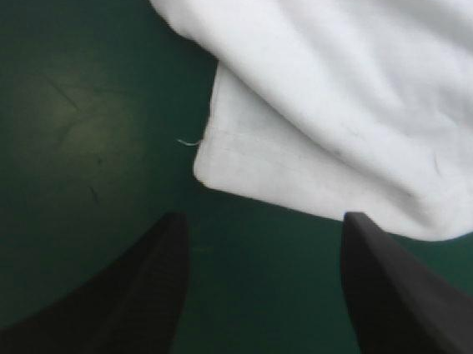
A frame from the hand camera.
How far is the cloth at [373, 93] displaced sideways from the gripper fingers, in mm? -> I'd say 42 mm to the right.
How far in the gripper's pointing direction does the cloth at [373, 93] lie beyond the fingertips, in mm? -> 57 mm ahead.
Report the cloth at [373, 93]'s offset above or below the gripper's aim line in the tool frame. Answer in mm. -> Go 29 mm up.
